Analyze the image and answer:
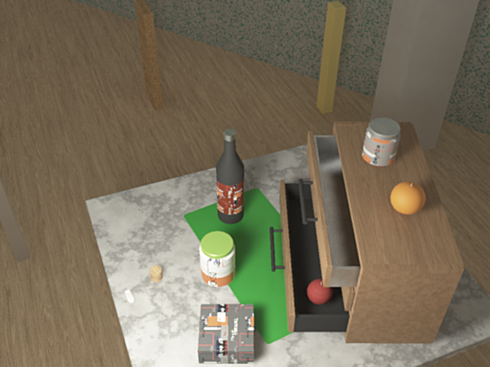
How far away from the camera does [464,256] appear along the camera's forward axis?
9.113ft

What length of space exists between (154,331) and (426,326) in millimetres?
637

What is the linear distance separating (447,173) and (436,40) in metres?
0.785

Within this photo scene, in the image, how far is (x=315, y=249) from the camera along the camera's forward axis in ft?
5.074

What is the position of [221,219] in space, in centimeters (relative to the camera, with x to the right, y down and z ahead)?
(-6.7, 10.2, 163.4)

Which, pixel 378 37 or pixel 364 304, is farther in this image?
pixel 378 37

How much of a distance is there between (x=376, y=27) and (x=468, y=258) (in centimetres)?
151.2

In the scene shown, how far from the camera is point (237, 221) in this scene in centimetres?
163.6

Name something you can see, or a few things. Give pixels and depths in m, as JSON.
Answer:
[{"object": "bottle", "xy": [230, 182], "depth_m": 1.524}, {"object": "jar", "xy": [381, 141], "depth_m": 1.347}]

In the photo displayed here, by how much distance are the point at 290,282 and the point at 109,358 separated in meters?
1.285

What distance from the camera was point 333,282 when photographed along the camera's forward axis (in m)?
1.232

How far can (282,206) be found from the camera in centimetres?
157.5

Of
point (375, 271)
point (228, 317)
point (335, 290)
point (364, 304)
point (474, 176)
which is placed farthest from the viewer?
point (474, 176)

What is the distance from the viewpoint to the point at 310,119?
3.588 m

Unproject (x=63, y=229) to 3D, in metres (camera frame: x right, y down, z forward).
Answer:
(-0.913, 0.234, 2.886)

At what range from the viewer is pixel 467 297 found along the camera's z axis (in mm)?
1454

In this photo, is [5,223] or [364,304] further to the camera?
[5,223]

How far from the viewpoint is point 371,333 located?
4.354ft
